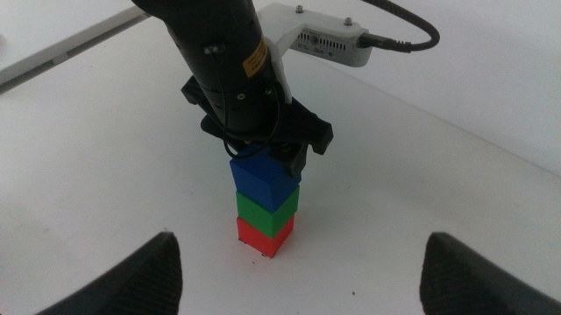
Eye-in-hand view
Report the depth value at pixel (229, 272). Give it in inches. 18.1
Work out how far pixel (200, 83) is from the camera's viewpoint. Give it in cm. 26.6
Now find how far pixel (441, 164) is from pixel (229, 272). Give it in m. 0.344
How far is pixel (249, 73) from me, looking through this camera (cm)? 25.8
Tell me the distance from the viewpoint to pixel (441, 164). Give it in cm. 58.5
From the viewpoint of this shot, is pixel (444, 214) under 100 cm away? yes
